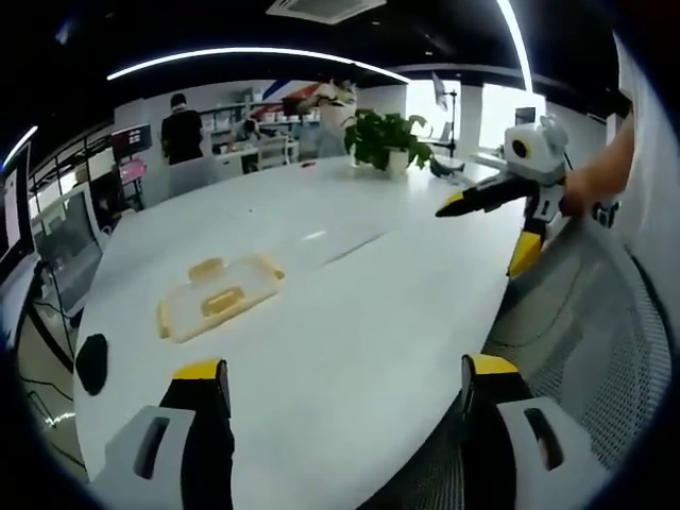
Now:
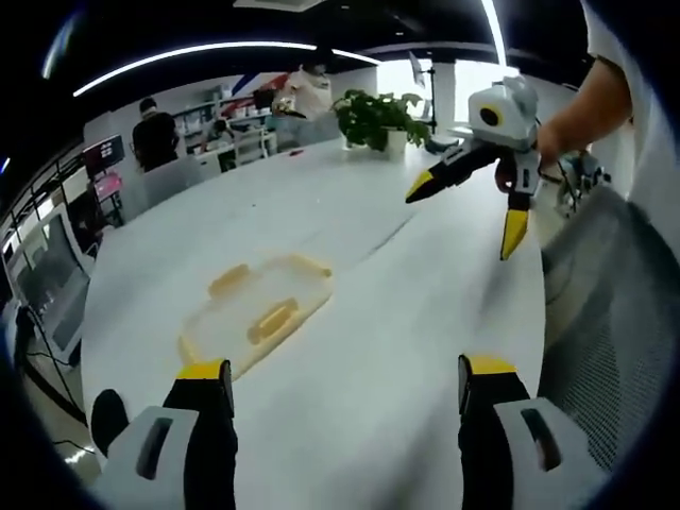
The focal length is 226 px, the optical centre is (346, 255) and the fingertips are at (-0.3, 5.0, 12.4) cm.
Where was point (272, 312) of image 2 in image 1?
[221, 295]
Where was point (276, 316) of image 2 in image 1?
[224, 298]
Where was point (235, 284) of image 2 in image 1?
[210, 271]
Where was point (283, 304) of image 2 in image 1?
[230, 290]
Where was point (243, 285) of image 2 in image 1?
[217, 273]
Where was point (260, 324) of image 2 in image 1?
[210, 302]
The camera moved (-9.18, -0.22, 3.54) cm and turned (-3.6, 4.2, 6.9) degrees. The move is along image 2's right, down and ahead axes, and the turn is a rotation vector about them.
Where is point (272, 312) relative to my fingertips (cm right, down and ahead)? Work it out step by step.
In image 1: (221, 295)
Lens distortion: too large to triangulate
Depth ≈ 19.4 cm
Right of the camera ≈ -6.7 cm
Down from the camera ≈ 5.2 cm
Offset = (right, down, depth) − fingertips = (-6.7, 5.2, 19.4) − (-0.3, 5.0, 12.4) = (-6.4, 0.2, 7.0) cm
Between the fingers? no
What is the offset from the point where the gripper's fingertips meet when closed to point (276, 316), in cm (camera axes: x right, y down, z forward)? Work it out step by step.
In image 1: (224, 298)
Lens distortion: too large to triangulate
Depth ≈ 19.5 cm
Right of the camera ≈ -6.4 cm
Down from the camera ≈ 5.5 cm
Offset = (right, down, depth) − fingertips = (-6.4, 5.5, 19.5) − (-0.3, 5.0, 12.4) = (-6.1, 0.5, 7.1) cm
Between the fingers? no
